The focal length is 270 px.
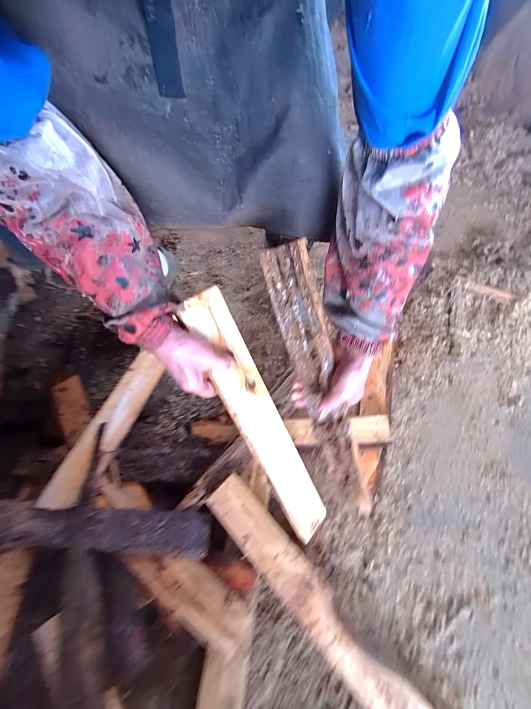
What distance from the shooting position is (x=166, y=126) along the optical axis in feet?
1.184

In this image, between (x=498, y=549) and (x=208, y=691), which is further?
(x=498, y=549)

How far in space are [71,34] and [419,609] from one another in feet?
3.308

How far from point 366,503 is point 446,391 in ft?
1.141

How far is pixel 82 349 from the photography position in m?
0.714

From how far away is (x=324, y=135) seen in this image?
33.6cm

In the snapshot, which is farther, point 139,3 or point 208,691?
point 208,691

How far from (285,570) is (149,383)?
1.544 feet

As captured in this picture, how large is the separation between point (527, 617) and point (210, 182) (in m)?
0.918

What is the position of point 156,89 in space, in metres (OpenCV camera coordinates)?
(-0.142, -0.345, 0.353)

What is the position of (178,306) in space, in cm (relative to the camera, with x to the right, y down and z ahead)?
(-11.5, -6.2, 35.4)

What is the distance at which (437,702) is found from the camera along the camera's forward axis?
0.459 meters

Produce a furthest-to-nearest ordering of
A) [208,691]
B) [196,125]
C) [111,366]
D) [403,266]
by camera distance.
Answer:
[111,366]
[208,691]
[196,125]
[403,266]

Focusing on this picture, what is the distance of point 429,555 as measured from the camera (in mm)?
542

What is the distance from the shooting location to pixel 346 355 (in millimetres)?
393

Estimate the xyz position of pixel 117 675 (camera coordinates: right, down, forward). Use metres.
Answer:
(-0.251, 0.544, 0.459)

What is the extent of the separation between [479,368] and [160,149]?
81.4 centimetres

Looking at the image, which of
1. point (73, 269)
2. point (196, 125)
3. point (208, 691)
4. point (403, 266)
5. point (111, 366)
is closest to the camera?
point (73, 269)

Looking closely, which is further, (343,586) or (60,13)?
(343,586)

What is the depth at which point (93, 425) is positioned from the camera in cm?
56.4

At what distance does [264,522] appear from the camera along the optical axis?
53.1cm

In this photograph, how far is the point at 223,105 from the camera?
0.361 meters

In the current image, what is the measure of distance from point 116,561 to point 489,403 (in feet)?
2.889
